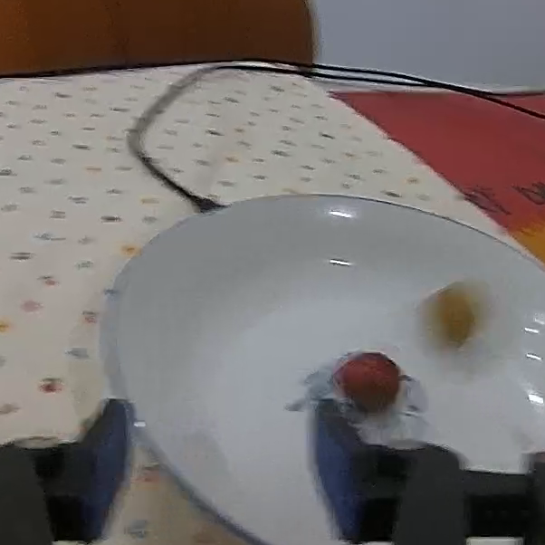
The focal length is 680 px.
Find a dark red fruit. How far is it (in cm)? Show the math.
Position in the image: (369, 379)
Endpoints: (349, 401), (391, 359)
Size in pixels = sqrt((391 - 349)**2 + (401 - 359)**2) = 59 px
Real size ~ 2.2 cm
Distance = focal length * real size / size in pixels = 680 * 2.2 / 59 = 25.4 cm
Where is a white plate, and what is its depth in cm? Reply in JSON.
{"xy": [259, 293], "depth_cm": 29.0}
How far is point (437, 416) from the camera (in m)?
0.25
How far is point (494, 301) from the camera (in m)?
0.29
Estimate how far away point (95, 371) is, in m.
0.26
